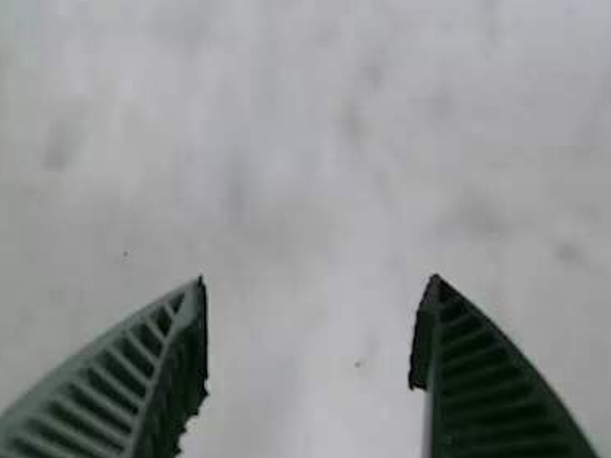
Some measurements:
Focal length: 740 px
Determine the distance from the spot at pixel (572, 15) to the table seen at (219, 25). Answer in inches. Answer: Somewhere around 3.1 inches.
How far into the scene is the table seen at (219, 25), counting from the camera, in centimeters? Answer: Estimated at 16.8 centimeters.
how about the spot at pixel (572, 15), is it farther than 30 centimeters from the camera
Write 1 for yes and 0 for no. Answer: 0
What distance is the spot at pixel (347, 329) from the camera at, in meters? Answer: It's 0.162 meters away.
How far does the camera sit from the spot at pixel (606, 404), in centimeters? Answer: Approximately 15.7 centimeters.
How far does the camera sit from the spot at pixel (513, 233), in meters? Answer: Looks like 0.160 meters.
